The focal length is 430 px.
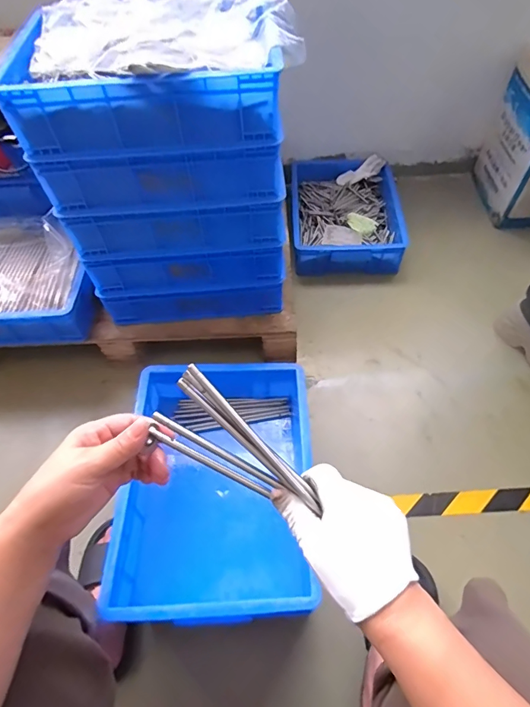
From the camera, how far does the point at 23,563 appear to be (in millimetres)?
344

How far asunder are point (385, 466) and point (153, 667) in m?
0.617

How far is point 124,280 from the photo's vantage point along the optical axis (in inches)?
35.92

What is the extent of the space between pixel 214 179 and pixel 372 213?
0.731 meters

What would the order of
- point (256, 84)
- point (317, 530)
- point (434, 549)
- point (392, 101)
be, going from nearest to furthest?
point (317, 530) → point (256, 84) → point (434, 549) → point (392, 101)

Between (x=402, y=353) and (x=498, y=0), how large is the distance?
1.050 m

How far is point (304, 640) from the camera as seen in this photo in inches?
29.13

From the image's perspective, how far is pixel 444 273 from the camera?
1213 mm

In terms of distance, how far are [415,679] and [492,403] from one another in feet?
2.717

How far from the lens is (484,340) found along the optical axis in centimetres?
106.4

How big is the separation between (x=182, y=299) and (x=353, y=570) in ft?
2.465

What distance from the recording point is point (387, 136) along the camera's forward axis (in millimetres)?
1434

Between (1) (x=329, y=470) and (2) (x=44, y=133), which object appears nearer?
(1) (x=329, y=470)

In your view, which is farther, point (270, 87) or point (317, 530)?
point (270, 87)

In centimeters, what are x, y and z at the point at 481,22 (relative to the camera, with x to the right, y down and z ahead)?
(62.5, -95.8, 122.0)

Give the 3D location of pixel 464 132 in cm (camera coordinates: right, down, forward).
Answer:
(65.4, -72.6, 139.4)

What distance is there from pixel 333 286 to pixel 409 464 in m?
0.528

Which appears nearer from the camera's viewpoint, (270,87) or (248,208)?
(270,87)

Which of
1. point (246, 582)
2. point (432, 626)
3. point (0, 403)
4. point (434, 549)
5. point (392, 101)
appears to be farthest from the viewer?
point (392, 101)

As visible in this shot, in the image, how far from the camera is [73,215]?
77.0cm

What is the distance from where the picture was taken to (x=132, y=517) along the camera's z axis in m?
0.713

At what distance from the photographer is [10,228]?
110.2cm

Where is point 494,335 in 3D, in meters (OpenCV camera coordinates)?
(0.563, -0.044, 1.061)
